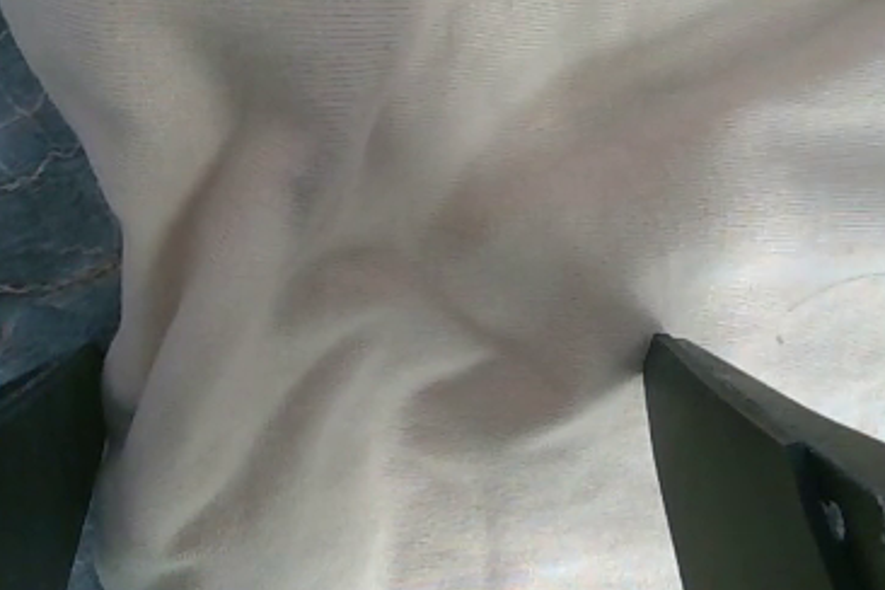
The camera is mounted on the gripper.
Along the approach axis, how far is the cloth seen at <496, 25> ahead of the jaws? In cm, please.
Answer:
around 2.9 cm
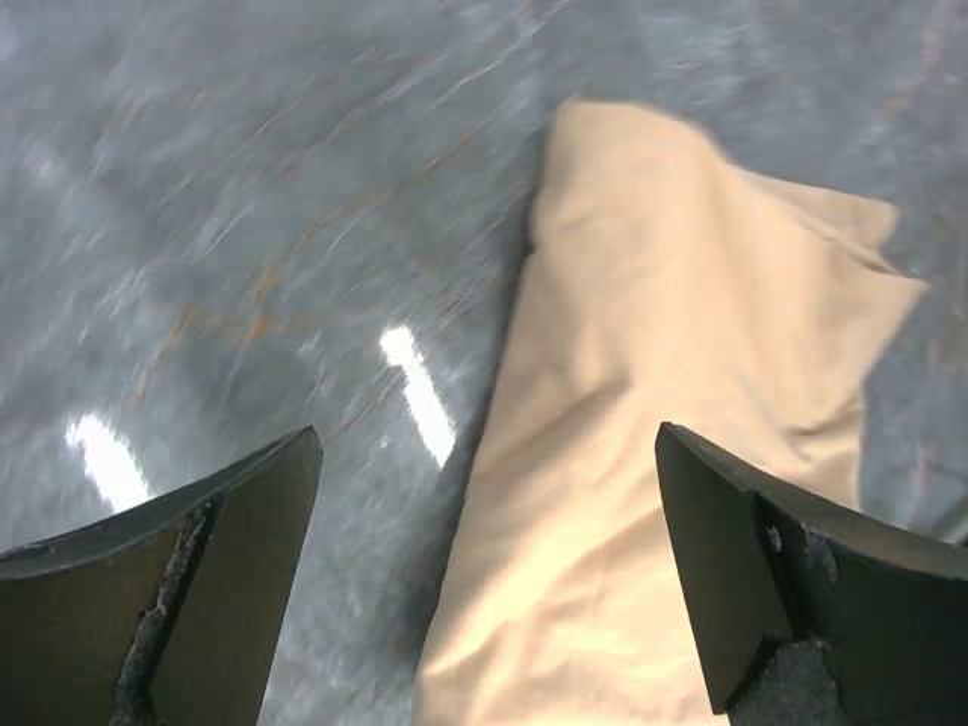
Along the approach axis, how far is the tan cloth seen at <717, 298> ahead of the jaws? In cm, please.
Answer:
around 11.5 cm
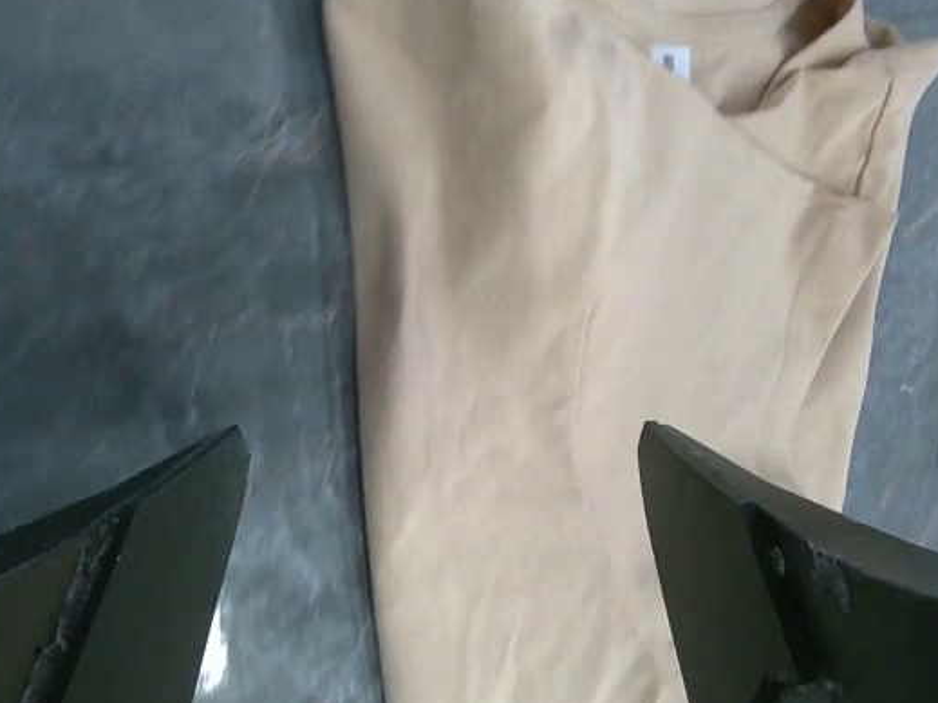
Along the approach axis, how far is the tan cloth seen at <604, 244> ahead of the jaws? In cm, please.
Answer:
around 7.0 cm
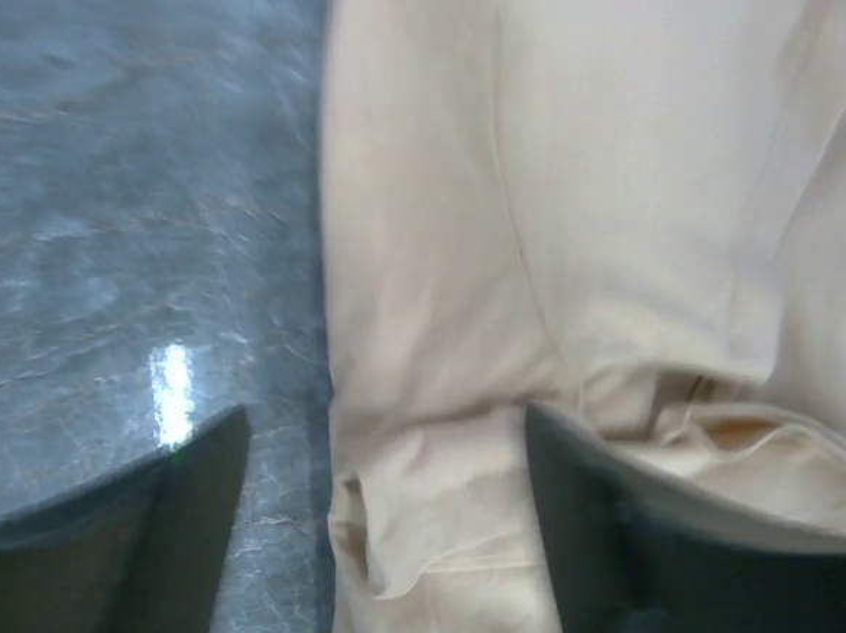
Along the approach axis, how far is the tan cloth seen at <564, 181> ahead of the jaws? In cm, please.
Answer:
around 13.2 cm
